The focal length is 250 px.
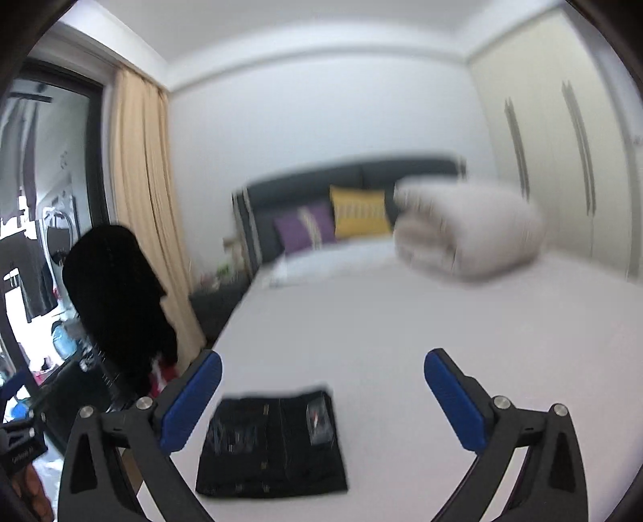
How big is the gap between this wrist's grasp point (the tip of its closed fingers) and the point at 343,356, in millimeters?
571

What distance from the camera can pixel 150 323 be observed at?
111.1 centimetres

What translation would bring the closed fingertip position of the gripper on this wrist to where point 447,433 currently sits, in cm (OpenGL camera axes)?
(21.7, -23.4, -21.1)

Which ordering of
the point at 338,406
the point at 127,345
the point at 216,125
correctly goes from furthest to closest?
the point at 216,125 > the point at 127,345 > the point at 338,406

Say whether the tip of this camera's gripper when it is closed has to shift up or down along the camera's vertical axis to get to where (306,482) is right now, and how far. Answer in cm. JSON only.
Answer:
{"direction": "down", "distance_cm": 28.1}

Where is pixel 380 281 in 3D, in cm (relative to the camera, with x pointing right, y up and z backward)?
(28.8, -1.2, -122.8)

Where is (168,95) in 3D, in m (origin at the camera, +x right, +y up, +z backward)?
(-1.536, 1.832, -1.620)

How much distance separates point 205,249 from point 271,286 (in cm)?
104.3

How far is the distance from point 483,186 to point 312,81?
189.8 cm

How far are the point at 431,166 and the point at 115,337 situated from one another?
2.887 meters

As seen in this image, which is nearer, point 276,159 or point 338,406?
point 338,406

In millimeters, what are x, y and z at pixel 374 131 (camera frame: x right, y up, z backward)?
(503, 1435, -2097)

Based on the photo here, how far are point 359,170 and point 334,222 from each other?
652 millimetres

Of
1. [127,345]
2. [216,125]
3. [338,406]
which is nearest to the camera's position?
[338,406]

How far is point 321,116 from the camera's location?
1984mm

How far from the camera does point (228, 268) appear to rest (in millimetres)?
2039

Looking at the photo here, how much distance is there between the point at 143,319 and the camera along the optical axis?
1.071 m

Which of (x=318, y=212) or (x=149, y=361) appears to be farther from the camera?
(x=318, y=212)

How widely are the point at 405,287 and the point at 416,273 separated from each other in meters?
0.217

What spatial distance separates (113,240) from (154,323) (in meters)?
0.511

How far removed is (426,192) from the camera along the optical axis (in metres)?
1.165

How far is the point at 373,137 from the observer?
2108 mm

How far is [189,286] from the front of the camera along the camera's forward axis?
1.967 m

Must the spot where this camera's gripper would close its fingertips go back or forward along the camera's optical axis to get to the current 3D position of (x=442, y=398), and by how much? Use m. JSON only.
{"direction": "back", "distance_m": 0.034}

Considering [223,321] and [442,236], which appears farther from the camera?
[223,321]

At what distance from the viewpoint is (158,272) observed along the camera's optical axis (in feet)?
5.062

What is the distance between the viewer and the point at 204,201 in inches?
79.11
